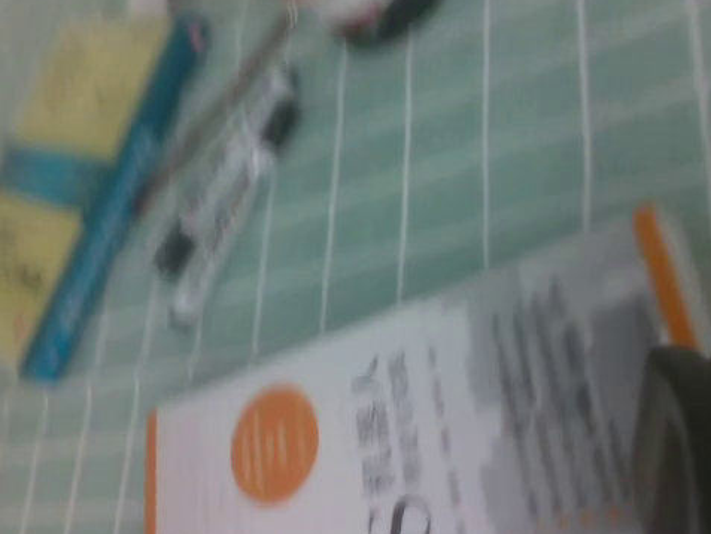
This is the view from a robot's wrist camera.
How far is point (60, 52) beyond point (517, 328) as seen from the camera (metres)? Point (60, 52) is farther from the camera than point (517, 328) by 0.399m.
distance from camera to point (204, 214) (metres)? In camera coordinates, point (204, 214) has a depth of 0.533m.
What's the depth of point (66, 146) in this frame (metres)? From where the picture was taken, point (66, 146) is about 0.636m away.
How far back from the lens is point (611, 393) (metres)? Seen from the camera, point (611, 393) lies at a depth of 0.276m.
I'm checking: point (564, 352) further than 0.5m from the camera? No.
